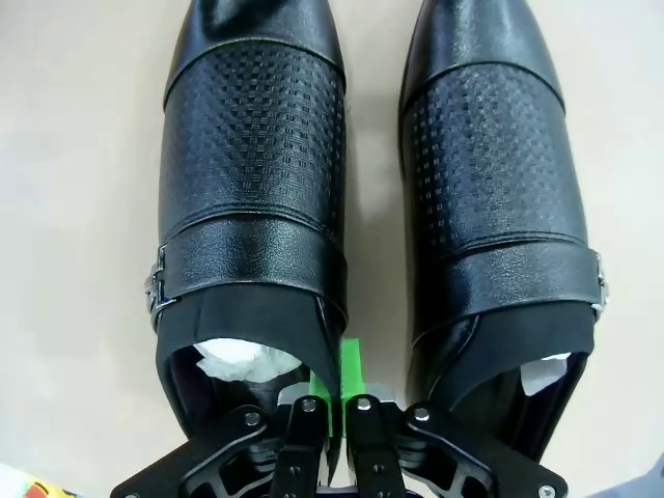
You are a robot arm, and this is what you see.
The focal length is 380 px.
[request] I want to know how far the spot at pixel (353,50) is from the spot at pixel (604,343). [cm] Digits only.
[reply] 25
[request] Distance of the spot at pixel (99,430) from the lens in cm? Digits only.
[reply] 24
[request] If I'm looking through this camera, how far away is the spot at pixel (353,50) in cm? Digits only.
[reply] 17
